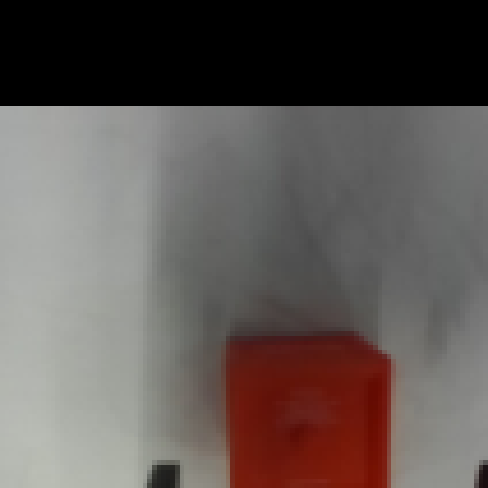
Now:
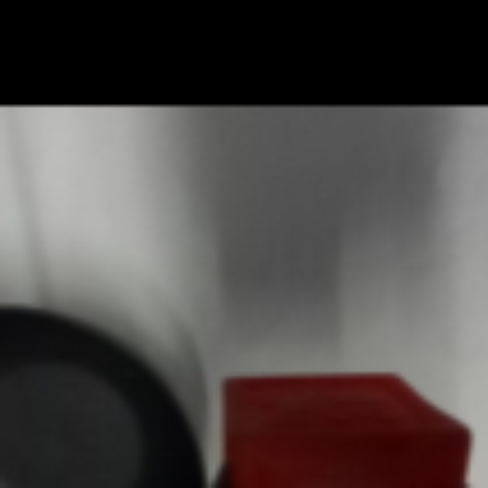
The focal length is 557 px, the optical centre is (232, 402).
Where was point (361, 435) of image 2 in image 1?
moved
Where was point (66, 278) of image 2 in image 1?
out of view
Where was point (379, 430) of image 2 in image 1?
moved
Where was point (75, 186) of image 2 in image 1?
out of view
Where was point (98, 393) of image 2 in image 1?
out of view
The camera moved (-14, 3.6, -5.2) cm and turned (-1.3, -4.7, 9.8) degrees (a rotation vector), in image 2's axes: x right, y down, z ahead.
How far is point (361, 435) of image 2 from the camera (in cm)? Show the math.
Same point in image 1: it moved, so can't triangulate
Estimated depth ~ 12.3 cm
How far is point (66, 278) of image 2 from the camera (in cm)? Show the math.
Same point in image 1: out of view, so can't triangulate
Estimated depth ~ 29.4 cm
